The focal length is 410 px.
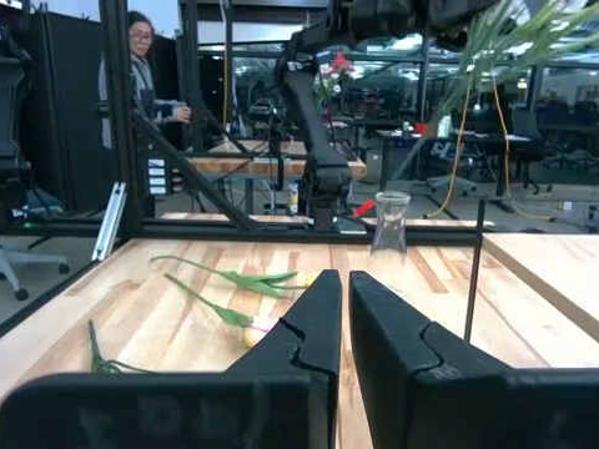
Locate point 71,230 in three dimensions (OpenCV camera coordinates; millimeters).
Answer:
(-433, 10, 788)

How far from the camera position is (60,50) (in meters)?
3.234

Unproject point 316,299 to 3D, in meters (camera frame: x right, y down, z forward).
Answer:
(0.004, 0.016, 0.085)

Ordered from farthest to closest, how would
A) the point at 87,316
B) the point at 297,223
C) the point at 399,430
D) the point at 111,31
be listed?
the point at 297,223 > the point at 111,31 > the point at 87,316 > the point at 399,430

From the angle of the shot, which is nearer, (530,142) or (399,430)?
(399,430)

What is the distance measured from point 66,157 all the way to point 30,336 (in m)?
3.378

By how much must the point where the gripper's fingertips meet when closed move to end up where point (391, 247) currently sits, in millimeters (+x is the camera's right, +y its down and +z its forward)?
(105, 12, 418)

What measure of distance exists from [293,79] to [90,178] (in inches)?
126.90

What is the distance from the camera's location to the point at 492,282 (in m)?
0.610

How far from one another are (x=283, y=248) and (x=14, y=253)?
2592 mm

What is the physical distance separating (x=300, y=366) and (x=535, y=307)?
1.892 feet

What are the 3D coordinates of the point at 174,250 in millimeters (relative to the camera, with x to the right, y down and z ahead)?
(-218, 44, 720)

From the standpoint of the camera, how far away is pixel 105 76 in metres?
0.709

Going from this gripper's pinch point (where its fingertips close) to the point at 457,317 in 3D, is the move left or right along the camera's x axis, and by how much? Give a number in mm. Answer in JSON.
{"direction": "right", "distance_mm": 187}

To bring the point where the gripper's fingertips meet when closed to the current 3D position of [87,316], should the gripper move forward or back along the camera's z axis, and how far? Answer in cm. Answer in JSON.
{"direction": "forward", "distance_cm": 39.2}

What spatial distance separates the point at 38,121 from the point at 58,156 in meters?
0.298

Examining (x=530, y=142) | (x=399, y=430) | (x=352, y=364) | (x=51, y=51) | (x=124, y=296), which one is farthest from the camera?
(x=530, y=142)

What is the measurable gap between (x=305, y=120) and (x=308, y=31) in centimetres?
15.5

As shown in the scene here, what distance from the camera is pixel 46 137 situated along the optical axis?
10.783ft

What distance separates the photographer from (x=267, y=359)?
62 mm

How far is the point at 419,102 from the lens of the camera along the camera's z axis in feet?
13.061

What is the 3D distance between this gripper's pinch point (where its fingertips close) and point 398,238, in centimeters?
42.9

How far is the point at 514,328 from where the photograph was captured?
0.484m

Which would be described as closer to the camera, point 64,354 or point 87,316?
point 64,354

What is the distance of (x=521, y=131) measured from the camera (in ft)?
13.319

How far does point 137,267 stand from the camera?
645mm

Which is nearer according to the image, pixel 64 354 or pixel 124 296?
pixel 64 354
